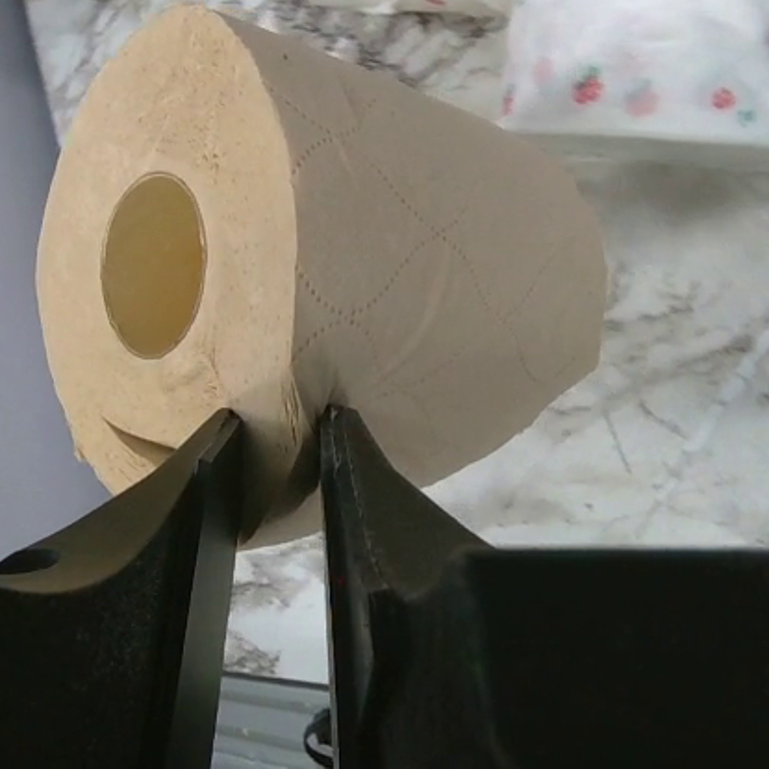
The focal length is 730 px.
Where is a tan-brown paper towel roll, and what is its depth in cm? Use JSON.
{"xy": [328, 269], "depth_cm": 12.9}
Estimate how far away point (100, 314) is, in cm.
17.2
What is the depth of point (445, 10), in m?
0.313
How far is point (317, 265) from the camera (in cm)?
12.7
